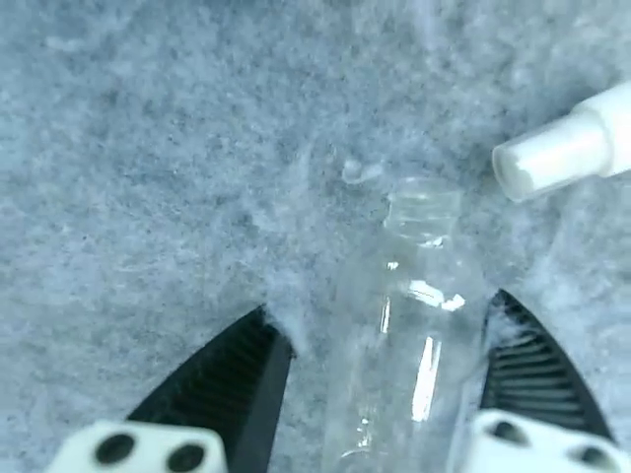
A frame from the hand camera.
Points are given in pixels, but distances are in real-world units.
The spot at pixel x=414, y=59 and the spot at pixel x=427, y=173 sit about 3.4 centimetres from each other.
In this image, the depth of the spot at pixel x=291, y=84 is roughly 12.5 centimetres.
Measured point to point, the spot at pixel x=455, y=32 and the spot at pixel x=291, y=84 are 4.8 centimetres apart.
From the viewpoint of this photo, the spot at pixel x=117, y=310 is 14.1 centimetres away.
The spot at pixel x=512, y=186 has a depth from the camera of 14.0 centimetres.
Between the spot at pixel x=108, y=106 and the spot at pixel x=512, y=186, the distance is 12.0 centimetres.
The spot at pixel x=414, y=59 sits 12.7 centimetres from the camera.
